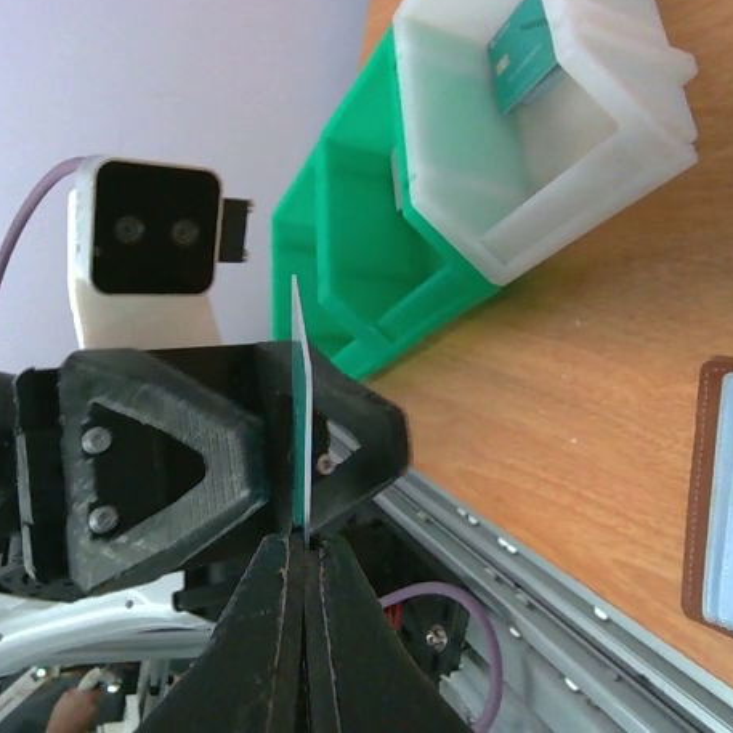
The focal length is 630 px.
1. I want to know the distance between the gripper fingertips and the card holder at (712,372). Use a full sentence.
The gap from the gripper tips to the card holder is around 23.0 cm.
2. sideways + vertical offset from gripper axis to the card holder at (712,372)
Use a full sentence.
Aligning the claw with the card holder at (712,372) in the end effector's frame takes 16.5 cm to the right and 4.9 cm down.
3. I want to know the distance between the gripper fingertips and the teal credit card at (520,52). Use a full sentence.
The gap from the gripper tips to the teal credit card at (520,52) is around 36.1 cm.
